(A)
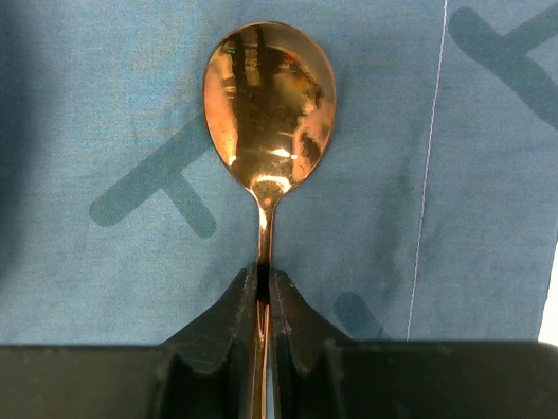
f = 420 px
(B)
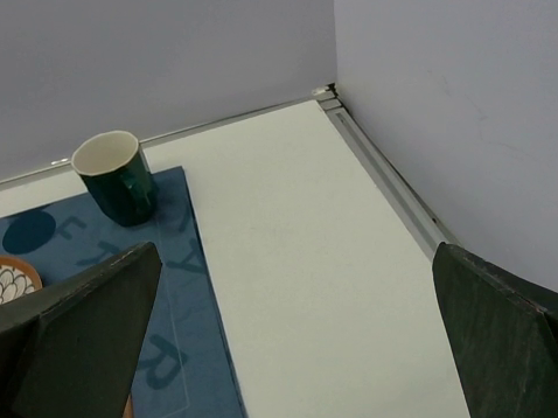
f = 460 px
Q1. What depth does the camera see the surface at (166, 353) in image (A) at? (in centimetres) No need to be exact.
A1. 4 centimeters.

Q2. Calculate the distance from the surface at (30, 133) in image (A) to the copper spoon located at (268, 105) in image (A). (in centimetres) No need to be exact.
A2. 8 centimeters.

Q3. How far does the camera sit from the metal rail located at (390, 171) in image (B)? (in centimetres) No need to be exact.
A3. 66 centimeters.

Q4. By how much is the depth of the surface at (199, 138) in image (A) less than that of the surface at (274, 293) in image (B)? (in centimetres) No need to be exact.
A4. 39 centimeters.

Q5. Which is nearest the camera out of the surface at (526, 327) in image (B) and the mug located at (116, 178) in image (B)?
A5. The surface at (526, 327) in image (B).

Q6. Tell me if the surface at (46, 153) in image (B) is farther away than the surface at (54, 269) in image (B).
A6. Yes.

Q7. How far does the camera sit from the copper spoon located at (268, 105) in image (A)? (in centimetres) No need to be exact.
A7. 12 centimeters.

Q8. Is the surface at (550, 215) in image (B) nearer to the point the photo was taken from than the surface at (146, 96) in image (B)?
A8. Yes.

